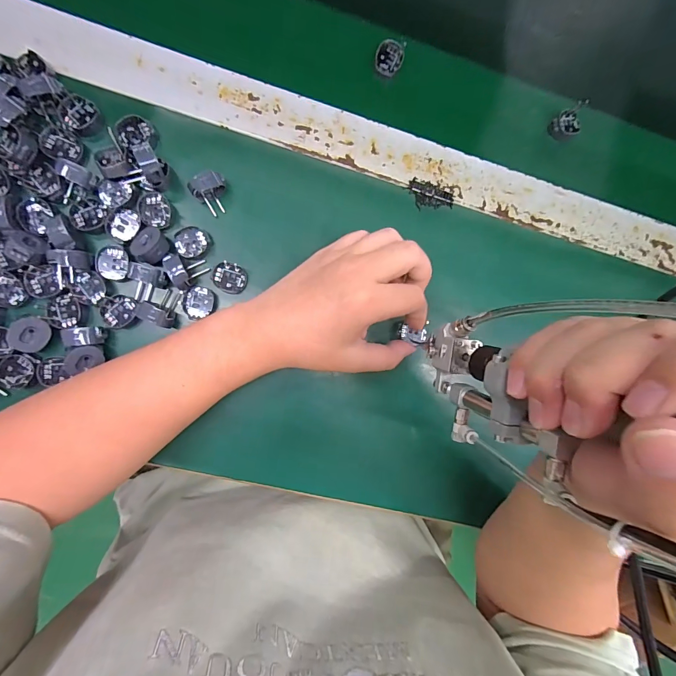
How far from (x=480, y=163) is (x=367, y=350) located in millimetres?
220

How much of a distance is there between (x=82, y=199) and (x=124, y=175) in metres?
0.039

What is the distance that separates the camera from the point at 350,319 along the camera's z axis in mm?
252

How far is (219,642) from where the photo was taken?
0.212 metres

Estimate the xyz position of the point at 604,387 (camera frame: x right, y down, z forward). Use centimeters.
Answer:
(9.6, 1.8, 13.2)

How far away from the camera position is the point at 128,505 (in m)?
0.444

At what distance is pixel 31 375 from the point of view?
0.966ft

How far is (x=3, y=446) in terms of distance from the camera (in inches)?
9.43

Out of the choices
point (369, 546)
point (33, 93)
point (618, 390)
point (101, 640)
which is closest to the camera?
point (618, 390)

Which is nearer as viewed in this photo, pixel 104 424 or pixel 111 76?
pixel 104 424

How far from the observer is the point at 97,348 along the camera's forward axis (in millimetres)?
292

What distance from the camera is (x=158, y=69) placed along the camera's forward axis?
0.307 m

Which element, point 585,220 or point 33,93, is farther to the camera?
point 585,220

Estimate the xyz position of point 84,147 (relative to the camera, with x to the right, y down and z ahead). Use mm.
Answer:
(-205, -154, 297)

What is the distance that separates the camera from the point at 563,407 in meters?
0.150

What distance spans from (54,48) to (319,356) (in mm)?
327

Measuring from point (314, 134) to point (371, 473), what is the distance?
0.322 meters

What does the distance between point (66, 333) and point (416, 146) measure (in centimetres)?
34.1

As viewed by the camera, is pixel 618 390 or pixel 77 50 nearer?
pixel 618 390

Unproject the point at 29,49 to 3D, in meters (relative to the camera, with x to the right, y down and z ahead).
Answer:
(-0.239, -0.224, 0.284)

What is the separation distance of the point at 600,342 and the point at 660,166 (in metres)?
0.379

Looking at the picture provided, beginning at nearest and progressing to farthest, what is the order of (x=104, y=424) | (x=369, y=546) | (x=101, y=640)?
(x=101, y=640)
(x=104, y=424)
(x=369, y=546)

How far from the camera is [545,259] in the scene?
366 millimetres
